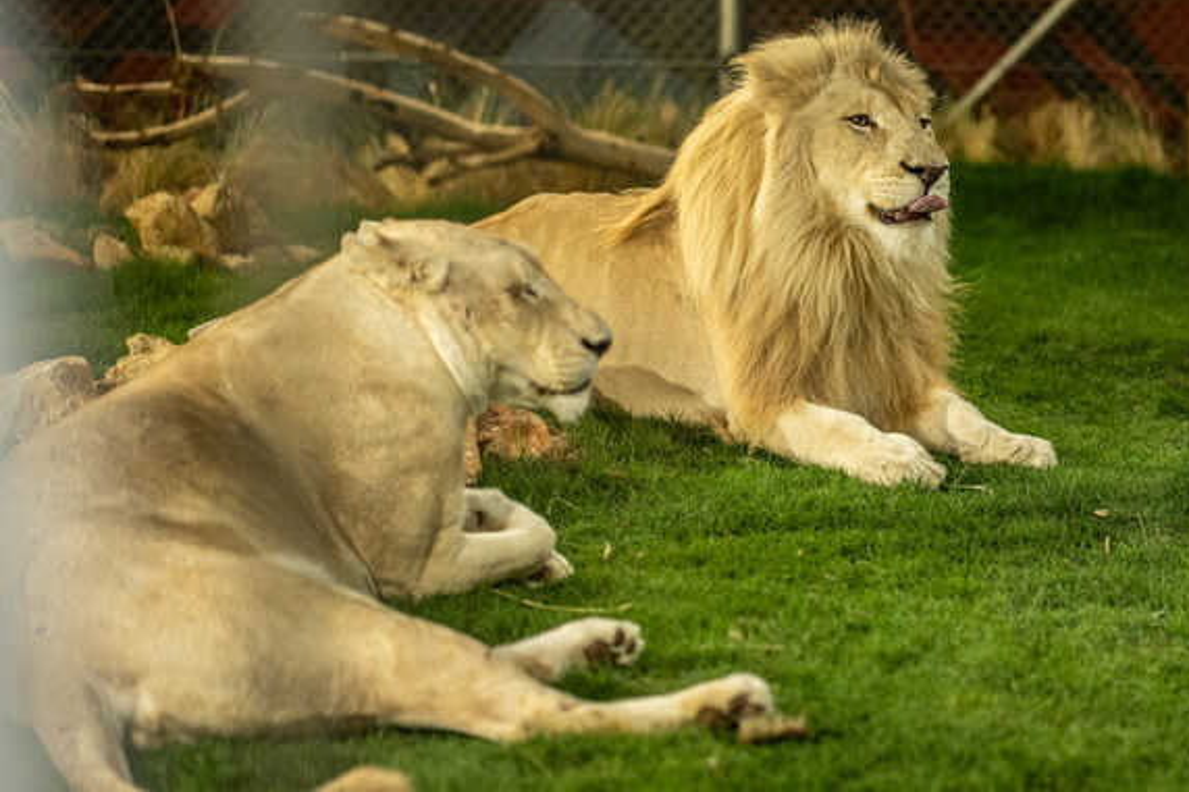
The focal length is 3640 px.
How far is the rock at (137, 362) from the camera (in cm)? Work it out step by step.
Edge pixels: (100, 384), (164, 337)
Real size ≈ 20.5 cm
Size in pixels = √((164 − 100)² + (384 − 337)²) = 79 px
Distance = focal length × real size ÷ size in pixels = 3640 × 20.5 ÷ 79 = 944.6 cm
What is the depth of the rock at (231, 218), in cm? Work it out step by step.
Edge pixels: (209, 183), (252, 250)
Real size ≈ 30.3 cm
Size in pixels = √((252 − 209)² + (250 − 183)²) = 80 px
Distance = focal length × real size ÷ size in pixels = 3640 × 30.3 ÷ 80 = 1378.7 cm
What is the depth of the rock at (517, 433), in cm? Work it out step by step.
Edge pixels: (475, 429), (568, 441)
Real size ≈ 23.5 cm
Size in pixels = √((568 − 475)² + (441 − 429)²) = 94 px
Distance = focal length × real size ÷ size in pixels = 3640 × 23.5 ÷ 94 = 910.0 cm
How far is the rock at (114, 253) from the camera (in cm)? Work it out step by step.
Edge pixels: (91, 253), (133, 253)
Real size ≈ 15.3 cm
Size in pixels = 133 − 91 = 42 px
Distance = focal length × real size ÷ size in pixels = 3640 × 15.3 ÷ 42 = 1326.0 cm
